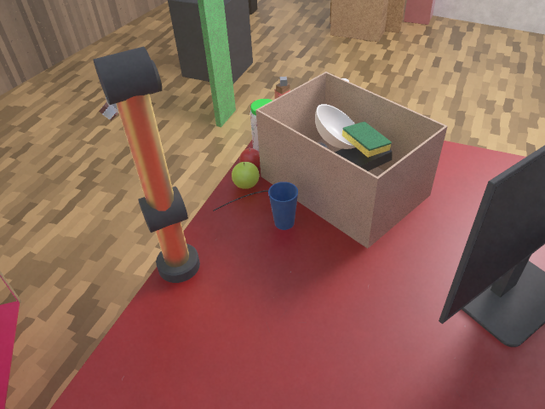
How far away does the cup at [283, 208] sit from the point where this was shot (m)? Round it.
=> 1.14 m
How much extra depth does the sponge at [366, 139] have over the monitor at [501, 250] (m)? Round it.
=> 0.37 m
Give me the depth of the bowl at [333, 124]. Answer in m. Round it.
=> 1.26 m
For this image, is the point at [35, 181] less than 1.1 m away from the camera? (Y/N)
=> N
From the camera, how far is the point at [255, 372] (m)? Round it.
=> 0.93 m
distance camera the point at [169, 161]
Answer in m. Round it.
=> 2.71 m
